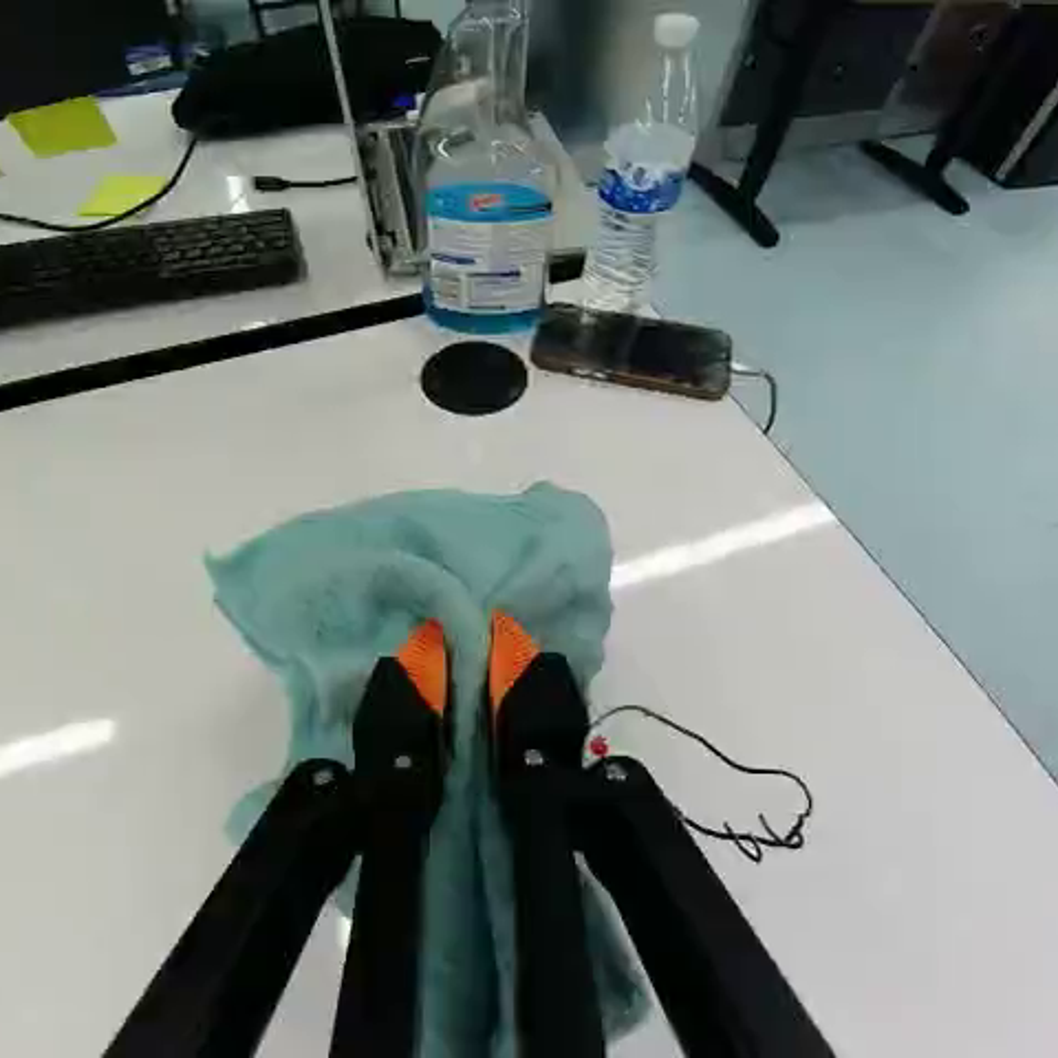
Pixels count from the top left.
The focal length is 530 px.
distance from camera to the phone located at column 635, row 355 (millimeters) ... 441
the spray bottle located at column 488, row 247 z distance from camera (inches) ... 16.0
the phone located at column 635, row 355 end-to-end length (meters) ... 0.162
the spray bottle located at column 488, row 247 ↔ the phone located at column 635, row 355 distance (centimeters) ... 14.8
